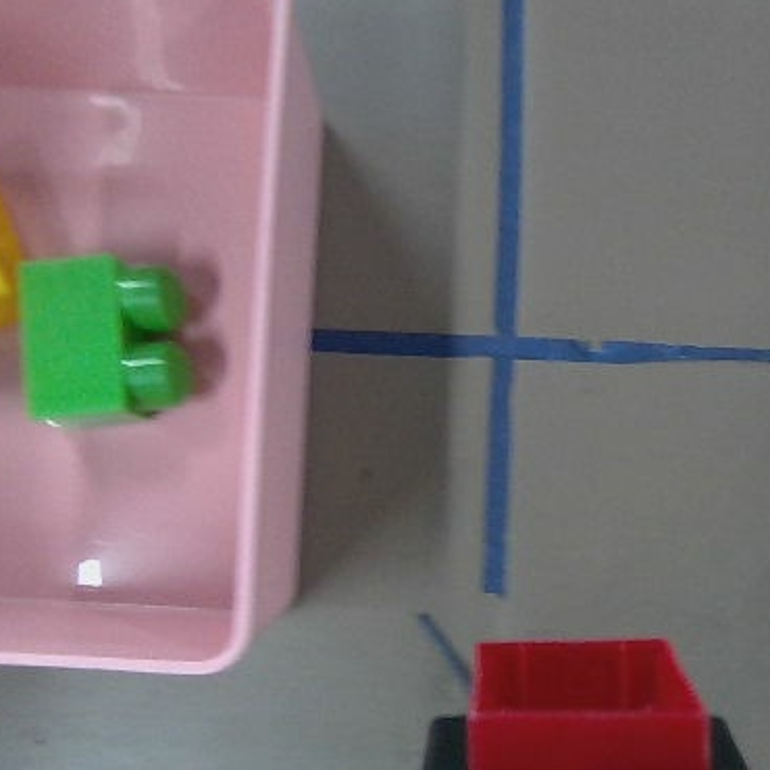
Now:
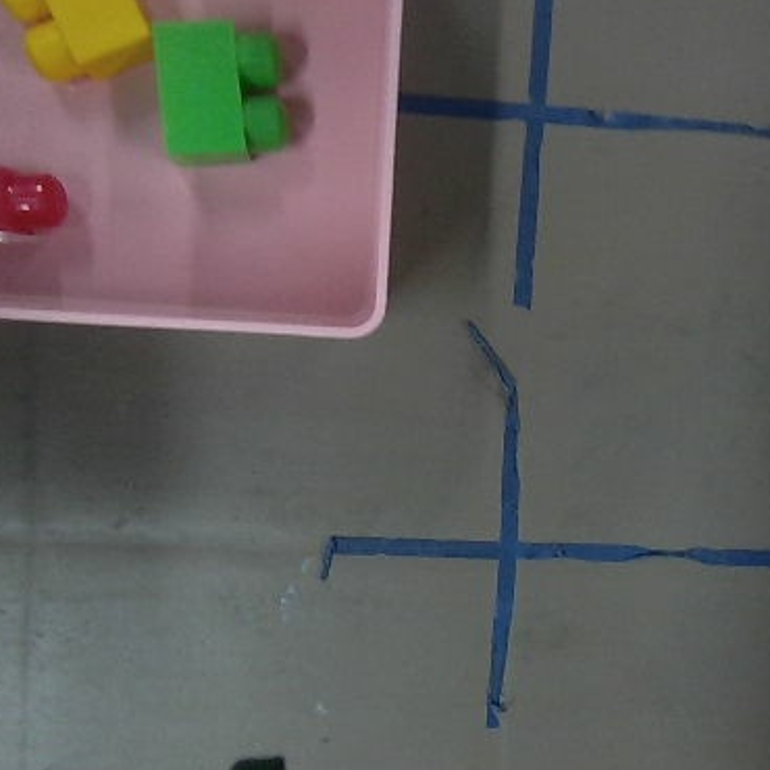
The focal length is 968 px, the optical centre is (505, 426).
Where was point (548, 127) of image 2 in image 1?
[519, 364]
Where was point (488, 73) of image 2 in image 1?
[441, 302]
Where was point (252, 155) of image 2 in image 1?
[145, 412]
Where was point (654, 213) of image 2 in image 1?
[664, 468]
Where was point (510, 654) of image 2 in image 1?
out of view
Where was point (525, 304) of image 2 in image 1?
[497, 591]
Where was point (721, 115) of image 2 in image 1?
[746, 341]
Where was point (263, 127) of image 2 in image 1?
[148, 381]
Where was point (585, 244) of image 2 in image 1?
[574, 511]
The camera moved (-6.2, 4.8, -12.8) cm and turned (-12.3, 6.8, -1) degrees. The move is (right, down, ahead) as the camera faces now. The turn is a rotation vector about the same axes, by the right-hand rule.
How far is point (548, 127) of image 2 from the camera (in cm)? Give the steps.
Match in image 1: (519, 364)
Lens distortion: small
Corrected for the turn = (519, 364) rotated by (12.3, -6.8, 1) degrees = (405, 147)
Disparity in x = 405 - 548 = -143 px
Pixels from centre = 405 - 505 = -100 px
Depth = (focal length · move right - pixels from centre · move ahead) / disparity = (968 · (-6.2) - (-100) · (-12.8)) / (-143) = (-6001.6 - 1280) / (-143) = -7281.6 / (-143) = 50.9 cm
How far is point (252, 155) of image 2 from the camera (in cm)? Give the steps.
Match in image 1: (145, 412)
Lens distortion: small
Corrected for the turn = (145, 412) rotated by (12.3, -6.8, 1) degrees = (-3, 185)
Disparity in x = -3 - 252 = -255 px
Pixels from centre = -3 - 505 = -508 px
Depth = (focal length · move right - pixels from centre · move ahead) / disparity = (968 · (-6.2) - (-508) · (-12.8)) / (-255) = (-6001.6 - 6502.4) / (-255) = -12504 / (-255) = 49.0 cm
